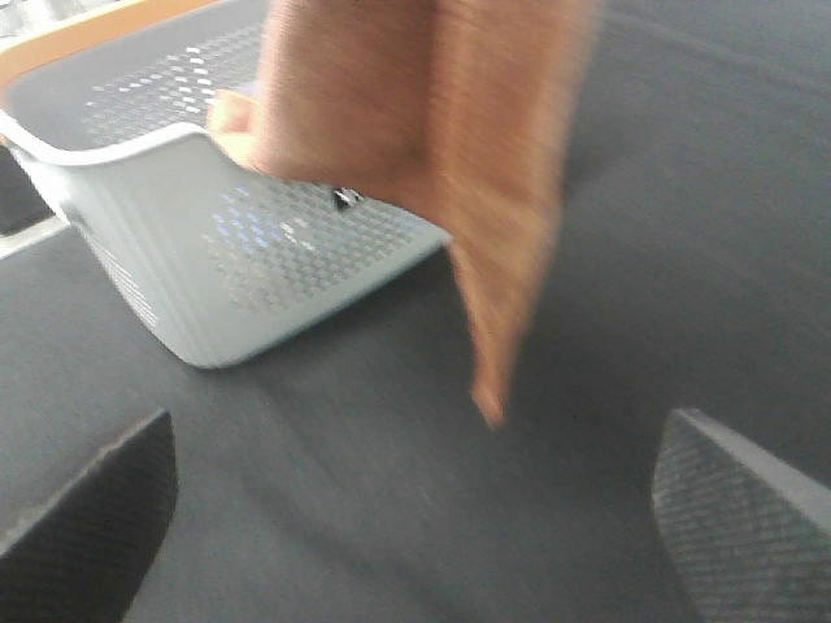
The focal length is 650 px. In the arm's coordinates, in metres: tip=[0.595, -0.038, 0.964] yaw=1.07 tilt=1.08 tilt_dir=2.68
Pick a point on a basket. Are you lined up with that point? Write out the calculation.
Basket: pixel (260, 260)
Where the gripper would land if lowered vertically: below the picture
Offset right in the picture: about -0.092 m
Offset up in the picture: about 0.190 m
Picture right, in the arm's axes = (cos(yaw), sin(yaw)) = (cos(1.07), sin(1.07)) = (0.480, 0.877)
Picture up, in the arm's axes = (-sin(yaw), cos(yaw)) = (-0.877, 0.480)
Move = offset right * picture right + offset up * picture up = -0.092 * (0.480, 0.877) + 0.190 * (-0.877, 0.480) = (-0.211, 0.011) m
New position = tip + move = (0.595, -0.038) + (-0.211, 0.011) = (0.384, -0.027) m
Distance to move = sqrt((-0.211)^2 + 0.011^2) = 0.211 m
Lined up (within 0.02 m)? 0.211 >= 0.02, so no
